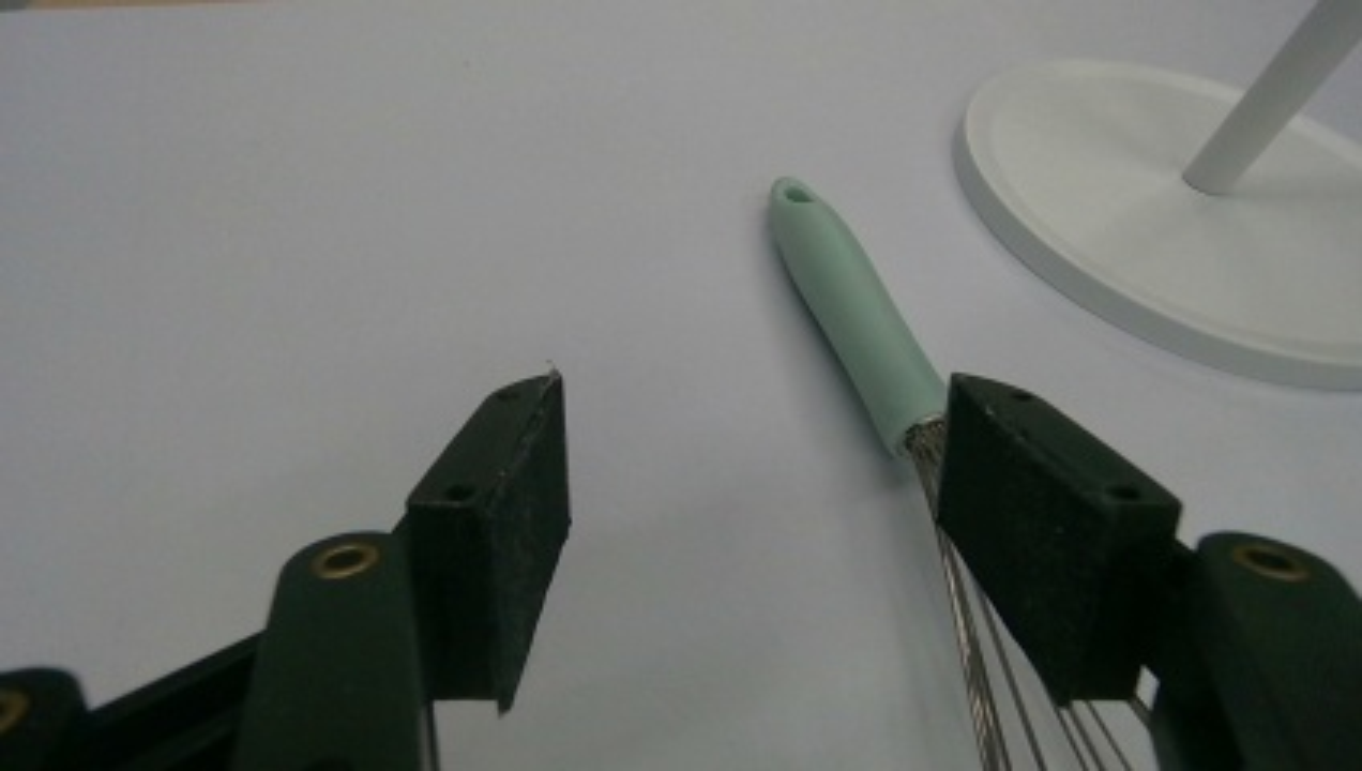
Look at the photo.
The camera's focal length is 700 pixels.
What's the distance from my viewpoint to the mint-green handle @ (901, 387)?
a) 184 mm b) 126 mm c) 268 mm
a

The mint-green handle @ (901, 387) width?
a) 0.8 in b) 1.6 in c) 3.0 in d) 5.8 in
a

